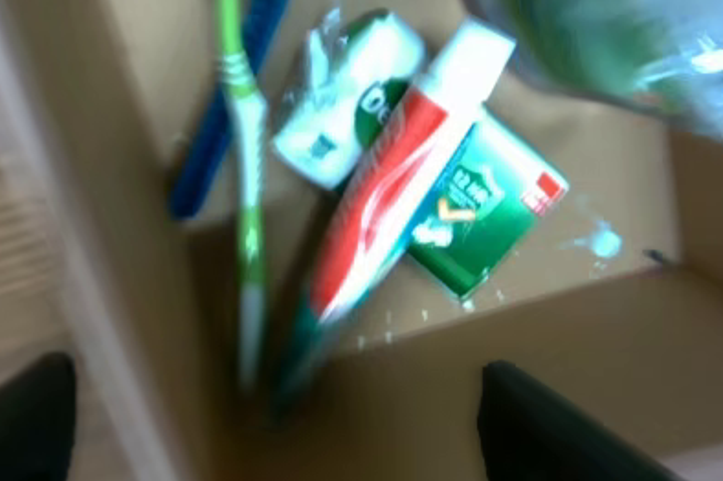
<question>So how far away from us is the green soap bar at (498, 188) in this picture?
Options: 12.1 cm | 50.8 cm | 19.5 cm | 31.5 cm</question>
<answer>19.5 cm</answer>
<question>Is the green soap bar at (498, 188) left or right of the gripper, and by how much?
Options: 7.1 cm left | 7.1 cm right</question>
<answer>7.1 cm right</answer>
